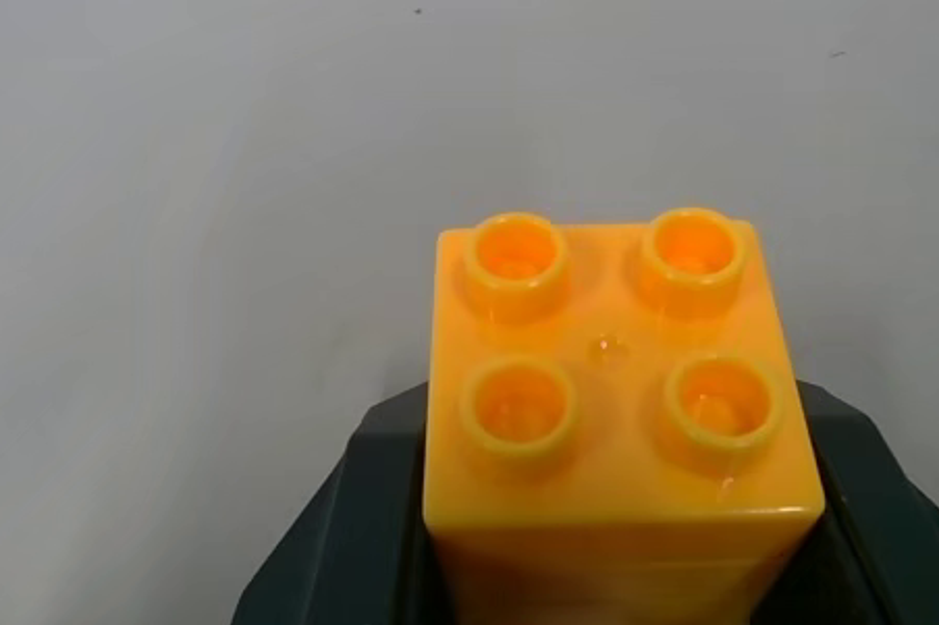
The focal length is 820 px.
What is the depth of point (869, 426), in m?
0.078
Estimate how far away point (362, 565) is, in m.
0.062
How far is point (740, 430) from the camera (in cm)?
7.0
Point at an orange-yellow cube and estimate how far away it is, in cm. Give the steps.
Location: (626, 491)
Edges: (426, 438), (804, 425)
Size in the image = √((804 − 426)² + (438 − 425)²) = 378 px
True size ≈ 3.2 cm
Depth = focal length × true size ÷ size in the image = 820 × 3.2 ÷ 378 = 6.9 cm
